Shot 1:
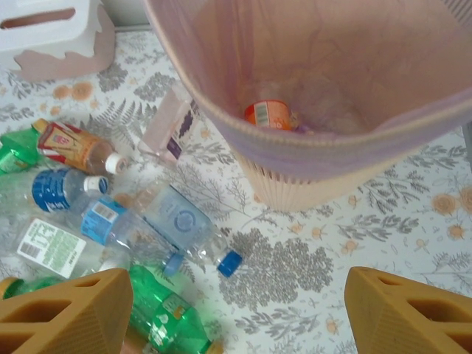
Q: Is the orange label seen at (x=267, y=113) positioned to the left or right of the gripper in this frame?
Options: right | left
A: right
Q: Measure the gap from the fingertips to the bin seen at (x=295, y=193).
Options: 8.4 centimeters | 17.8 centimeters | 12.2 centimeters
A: 17.8 centimeters
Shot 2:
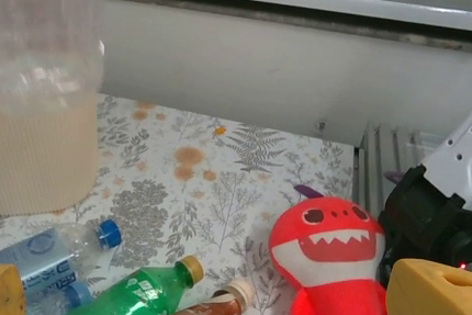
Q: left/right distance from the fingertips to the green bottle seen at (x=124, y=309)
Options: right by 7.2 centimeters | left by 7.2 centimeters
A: left by 7.2 centimeters
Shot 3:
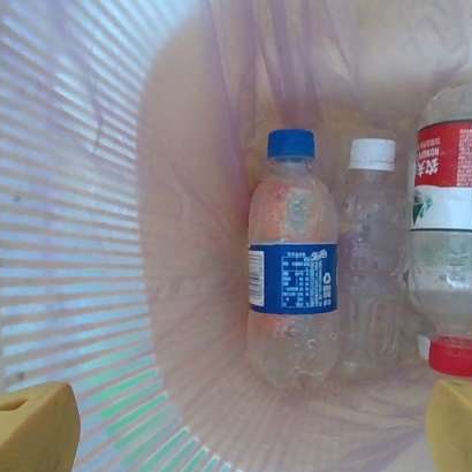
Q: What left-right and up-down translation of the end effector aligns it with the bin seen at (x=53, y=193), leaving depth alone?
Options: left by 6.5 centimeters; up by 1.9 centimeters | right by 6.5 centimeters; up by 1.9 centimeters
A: left by 6.5 centimeters; up by 1.9 centimeters
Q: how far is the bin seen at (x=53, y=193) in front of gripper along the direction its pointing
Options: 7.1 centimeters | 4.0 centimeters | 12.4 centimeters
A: 7.1 centimeters
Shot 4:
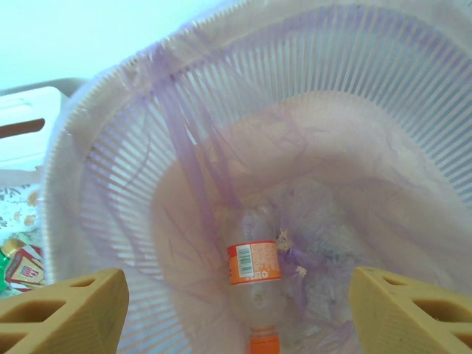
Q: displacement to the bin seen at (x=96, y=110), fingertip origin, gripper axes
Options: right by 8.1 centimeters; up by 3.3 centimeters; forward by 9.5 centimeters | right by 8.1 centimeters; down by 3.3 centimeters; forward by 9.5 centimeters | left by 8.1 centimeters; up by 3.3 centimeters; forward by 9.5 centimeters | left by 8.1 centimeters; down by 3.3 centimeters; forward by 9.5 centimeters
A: left by 8.1 centimeters; up by 3.3 centimeters; forward by 9.5 centimeters
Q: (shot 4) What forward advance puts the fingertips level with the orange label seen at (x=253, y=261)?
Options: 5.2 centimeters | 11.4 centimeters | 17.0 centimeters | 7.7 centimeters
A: 17.0 centimeters
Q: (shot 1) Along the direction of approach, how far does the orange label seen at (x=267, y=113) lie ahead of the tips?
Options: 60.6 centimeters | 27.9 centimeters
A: 27.9 centimeters
